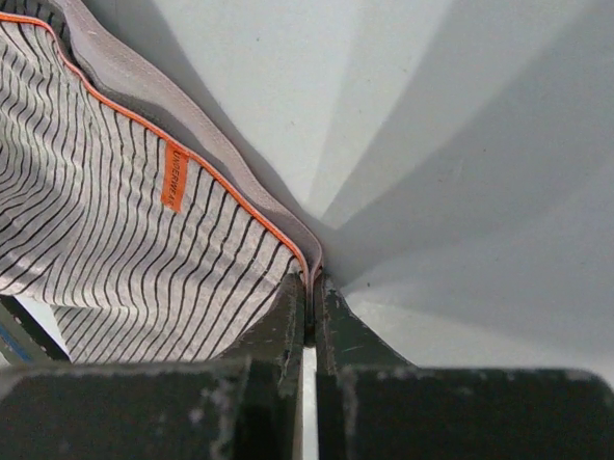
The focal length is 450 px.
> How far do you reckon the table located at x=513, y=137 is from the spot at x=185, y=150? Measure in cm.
Around 10.6 centimetres
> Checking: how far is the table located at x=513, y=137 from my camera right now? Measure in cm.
Around 9.9 centimetres
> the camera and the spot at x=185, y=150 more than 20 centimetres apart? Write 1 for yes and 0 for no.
0
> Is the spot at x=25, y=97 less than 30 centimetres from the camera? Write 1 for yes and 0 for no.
1
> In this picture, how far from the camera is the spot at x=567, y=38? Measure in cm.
Around 8.5 centimetres
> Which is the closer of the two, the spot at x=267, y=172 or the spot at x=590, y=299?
The spot at x=590, y=299
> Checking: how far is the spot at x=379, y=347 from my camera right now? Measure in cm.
Around 8.6 centimetres
